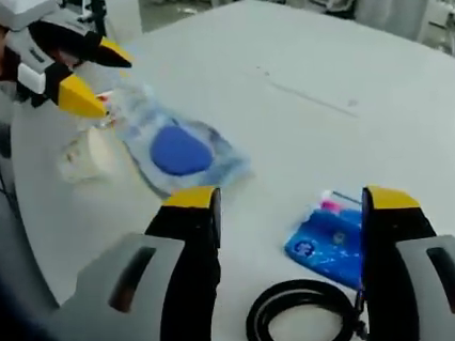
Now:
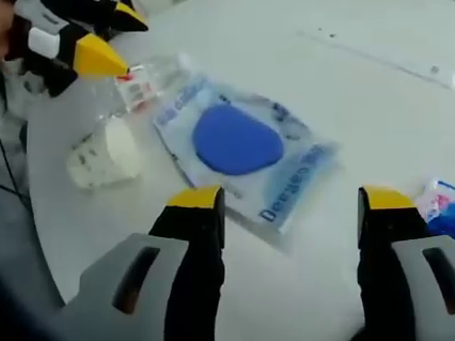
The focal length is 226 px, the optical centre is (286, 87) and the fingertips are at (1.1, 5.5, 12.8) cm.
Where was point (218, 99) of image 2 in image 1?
[170, 122]
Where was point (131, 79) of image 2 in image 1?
[106, 100]
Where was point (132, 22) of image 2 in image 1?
[117, 59]
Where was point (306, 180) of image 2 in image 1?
[224, 182]
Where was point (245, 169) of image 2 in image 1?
[184, 172]
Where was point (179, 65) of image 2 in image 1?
[144, 93]
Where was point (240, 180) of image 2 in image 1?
[182, 179]
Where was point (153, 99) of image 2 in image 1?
[122, 118]
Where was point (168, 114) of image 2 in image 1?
[132, 130]
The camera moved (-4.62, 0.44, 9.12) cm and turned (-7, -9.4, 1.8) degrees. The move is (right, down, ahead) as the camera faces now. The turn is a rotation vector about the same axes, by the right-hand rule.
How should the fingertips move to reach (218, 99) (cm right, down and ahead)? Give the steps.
Match in image 1: (170, 122)
Lens distortion: too large to triangulate
Estimated depth ≈ 27.7 cm
Right of the camera ≈ -8.6 cm
Down from the camera ≈ 1.6 cm
Offset = (right, down, depth) - fingertips = (-8.6, 1.6, 27.7) - (1.1, 5.5, 12.8) = (-9.7, -3.9, 14.9) cm
If I closed now, would that point be between the fingertips? no
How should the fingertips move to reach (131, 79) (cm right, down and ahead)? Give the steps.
Match in image 1: (106, 100)
Lens distortion: too large to triangulate
Estimated depth ≈ 25.6 cm
Right of the camera ≈ -21.0 cm
Down from the camera ≈ -1.0 cm
Offset = (right, down, depth) - fingertips = (-21.0, -1.0, 25.6) - (1.1, 5.5, 12.8) = (-22.1, -6.5, 12.8) cm
If I closed now, would that point be between the fingertips? no
